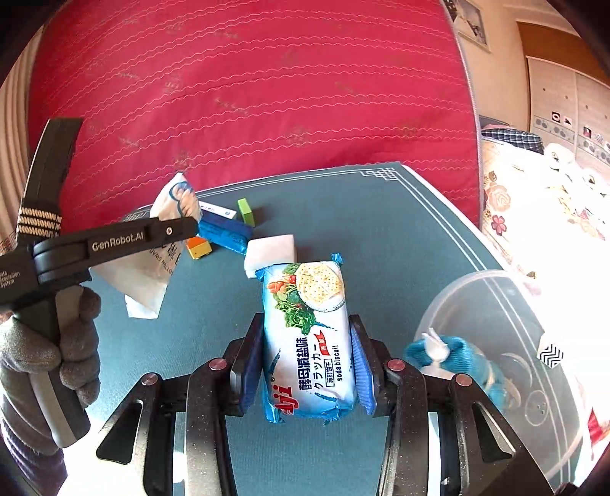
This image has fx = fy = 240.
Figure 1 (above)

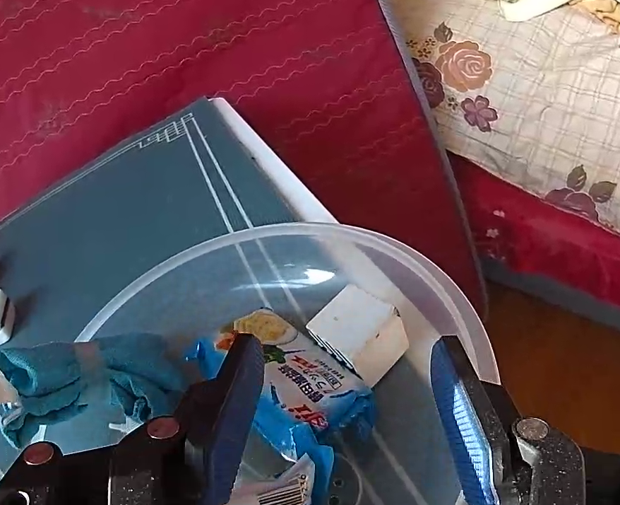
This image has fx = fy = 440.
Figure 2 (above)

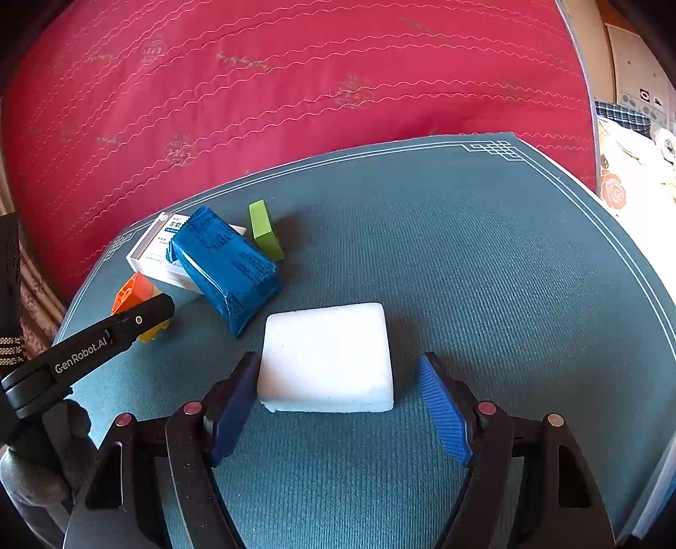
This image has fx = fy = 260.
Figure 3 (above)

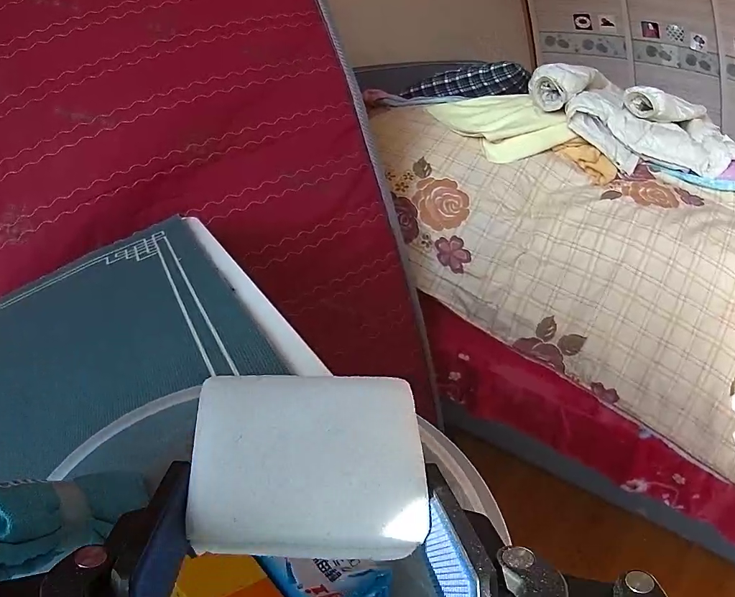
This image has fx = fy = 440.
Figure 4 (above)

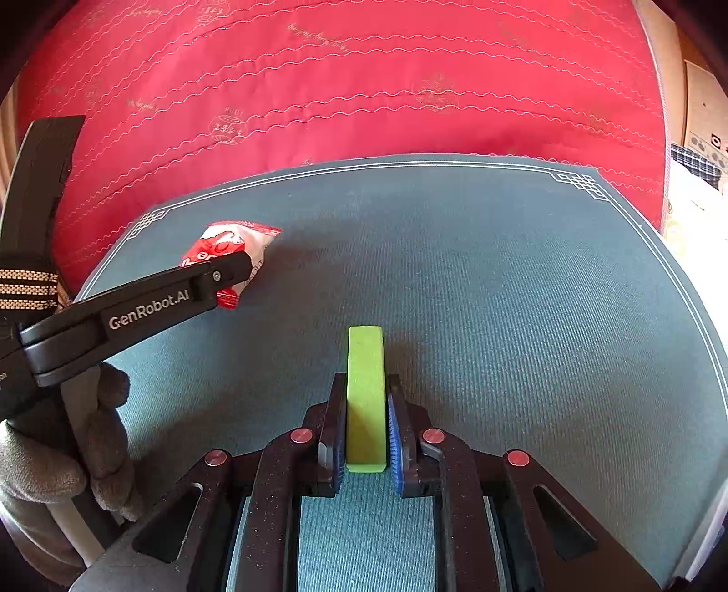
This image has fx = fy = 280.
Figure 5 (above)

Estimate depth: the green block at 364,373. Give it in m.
0.107 metres
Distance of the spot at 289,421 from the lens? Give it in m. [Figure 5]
0.127 metres
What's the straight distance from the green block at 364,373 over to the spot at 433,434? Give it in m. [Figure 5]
0.039 metres
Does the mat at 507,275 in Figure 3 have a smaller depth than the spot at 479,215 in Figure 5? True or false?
True
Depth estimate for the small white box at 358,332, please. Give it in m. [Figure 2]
0.178 metres
